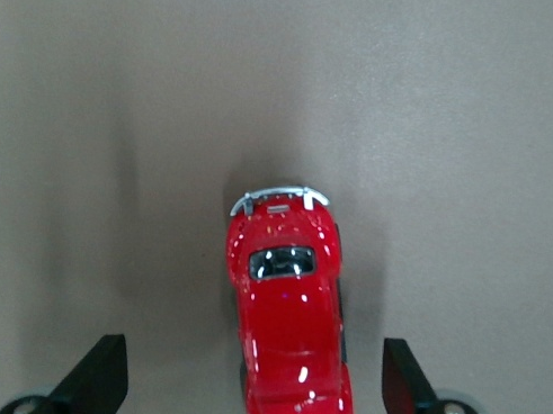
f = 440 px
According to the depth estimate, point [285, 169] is nineteen centimetres from the camera.
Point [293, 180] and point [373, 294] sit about six centimetres from each other.
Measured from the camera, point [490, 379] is twenty centimetres away.
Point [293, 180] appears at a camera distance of nineteen centimetres.
